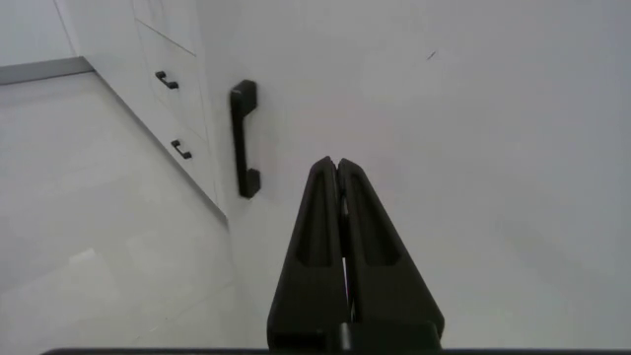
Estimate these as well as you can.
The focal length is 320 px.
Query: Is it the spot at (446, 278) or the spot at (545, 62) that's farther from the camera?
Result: the spot at (446, 278)
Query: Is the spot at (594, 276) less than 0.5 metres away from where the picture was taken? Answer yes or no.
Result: yes
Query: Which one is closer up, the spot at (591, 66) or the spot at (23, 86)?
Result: the spot at (591, 66)
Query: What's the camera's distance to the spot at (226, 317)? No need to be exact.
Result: 0.76 metres
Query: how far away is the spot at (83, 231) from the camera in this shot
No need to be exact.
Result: 0.95 metres
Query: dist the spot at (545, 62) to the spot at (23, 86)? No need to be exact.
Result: 2.33 metres
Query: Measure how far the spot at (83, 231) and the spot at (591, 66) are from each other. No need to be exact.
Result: 1.17 metres
